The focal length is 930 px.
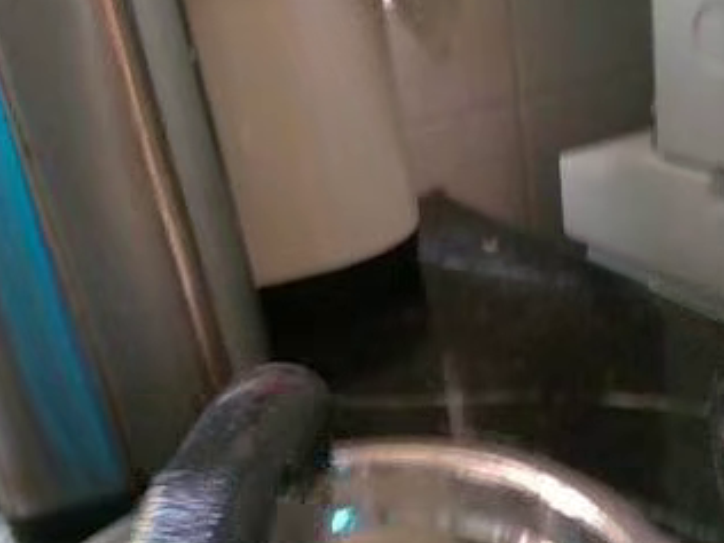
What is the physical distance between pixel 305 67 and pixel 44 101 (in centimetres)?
15.0

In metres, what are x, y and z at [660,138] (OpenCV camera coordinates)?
(0.160, -0.070, 0.485)

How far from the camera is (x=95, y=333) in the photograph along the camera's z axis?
30.4 cm

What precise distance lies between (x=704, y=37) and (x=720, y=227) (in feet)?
0.299

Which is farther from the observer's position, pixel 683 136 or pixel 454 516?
pixel 683 136

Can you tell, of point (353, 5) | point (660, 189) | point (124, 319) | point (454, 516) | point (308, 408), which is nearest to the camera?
point (308, 408)

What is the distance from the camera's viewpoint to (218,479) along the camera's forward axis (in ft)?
0.235

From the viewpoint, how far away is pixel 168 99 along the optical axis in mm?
293

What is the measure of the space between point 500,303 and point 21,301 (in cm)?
22.7

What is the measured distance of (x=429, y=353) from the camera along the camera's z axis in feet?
1.335

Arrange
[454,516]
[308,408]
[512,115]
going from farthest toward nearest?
[512,115] > [454,516] > [308,408]

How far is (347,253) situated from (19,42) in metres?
0.201

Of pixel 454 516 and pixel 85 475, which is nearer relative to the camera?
pixel 454 516

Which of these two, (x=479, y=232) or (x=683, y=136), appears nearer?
(x=683, y=136)

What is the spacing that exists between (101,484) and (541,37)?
0.442 meters

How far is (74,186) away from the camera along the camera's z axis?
0.290 meters

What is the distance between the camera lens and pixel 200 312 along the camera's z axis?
312 mm

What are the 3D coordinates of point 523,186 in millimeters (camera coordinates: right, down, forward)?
(117, -60, 658)

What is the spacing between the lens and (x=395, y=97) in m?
0.457

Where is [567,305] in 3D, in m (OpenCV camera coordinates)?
(0.097, 0.017, 0.427)

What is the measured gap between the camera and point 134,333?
0.307 m

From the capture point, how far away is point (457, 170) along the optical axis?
0.634m

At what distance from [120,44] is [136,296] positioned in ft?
0.257
